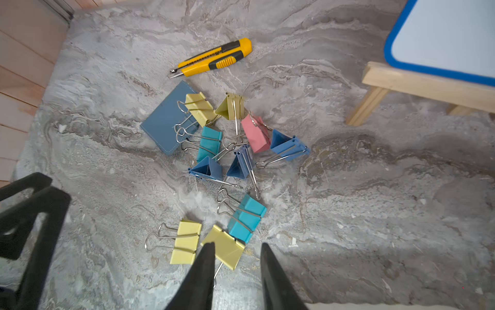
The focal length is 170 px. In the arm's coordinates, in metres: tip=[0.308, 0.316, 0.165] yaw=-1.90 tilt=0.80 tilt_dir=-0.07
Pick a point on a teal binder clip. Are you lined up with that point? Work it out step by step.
Teal binder clip: pixel (248, 214)
Where the gripper would land if it went straight down: (267, 226)
Error right in the image: about -0.023 m
Error up in the image: about 0.015 m
Image right, in the arm's axes = (cos(yaw), sin(yaw)) = (cos(-1.90), sin(-1.90)) = (-0.323, -0.946)
Image up, in the arm's axes = (-sin(yaw), cos(yaw)) = (0.946, -0.323)
Move = error right * image right + error up * image up = -0.023 * (-0.323, -0.946) + 0.015 * (0.946, -0.323) = (0.022, 0.017) m
New position = tip + move = (0.308, 0.316) + (0.022, 0.017) = (0.330, 0.333) m
Length of the move = sqrt(0.022^2 + 0.017^2) = 0.028 m
Lined up (within 0.02 m)? 0.028 >= 0.02, so no
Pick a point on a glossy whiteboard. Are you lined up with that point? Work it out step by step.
Glossy whiteboard: pixel (440, 41)
Where the gripper would land if it went straight down: (267, 226)
Error right in the image: about 0.162 m
Error up in the image: about 0.147 m
Image right, in the arm's axes = (cos(yaw), sin(yaw)) = (cos(-1.90), sin(-1.90)) = (-0.323, -0.946)
Image up, in the arm's axes = (-sin(yaw), cos(yaw)) = (0.946, -0.323)
Move = error right * image right + error up * image up = 0.162 * (-0.323, -0.946) + 0.147 * (0.946, -0.323) = (0.087, -0.201) m
New position = tip + move = (0.308, 0.316) + (0.087, -0.201) = (0.395, 0.115) m
Length of the move = sqrt(0.087^2 + (-0.201)^2) = 0.219 m
Lined up (within 0.02 m)? 0.219 >= 0.02, so no
